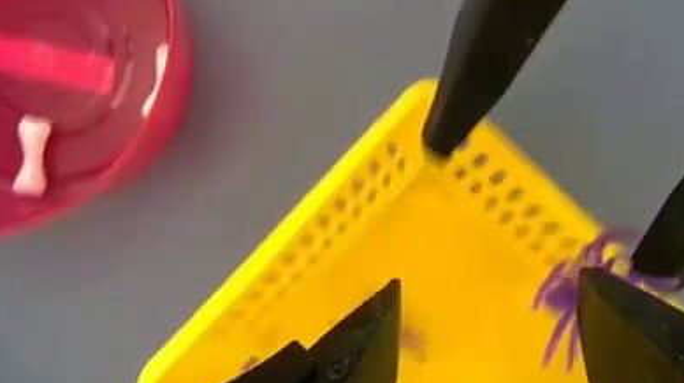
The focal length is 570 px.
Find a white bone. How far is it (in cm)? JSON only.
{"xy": [29, 185], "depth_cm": 18.9}
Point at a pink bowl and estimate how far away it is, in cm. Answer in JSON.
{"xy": [18, 20], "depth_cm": 19.5}
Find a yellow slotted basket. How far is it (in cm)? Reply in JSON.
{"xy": [459, 227], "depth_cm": 20.4}
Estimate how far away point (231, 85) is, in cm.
20.3
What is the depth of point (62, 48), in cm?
19.6
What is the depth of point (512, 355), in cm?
20.5
